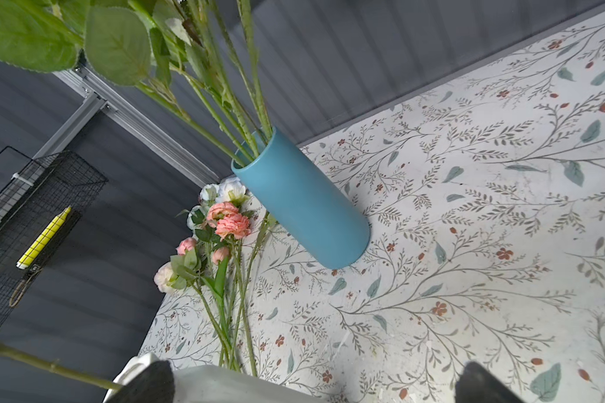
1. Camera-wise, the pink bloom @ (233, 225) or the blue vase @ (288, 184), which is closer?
The blue vase
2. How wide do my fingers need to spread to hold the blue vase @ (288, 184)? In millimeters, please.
82 millimeters
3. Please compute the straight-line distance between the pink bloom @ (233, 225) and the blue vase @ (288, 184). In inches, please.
13.6 inches
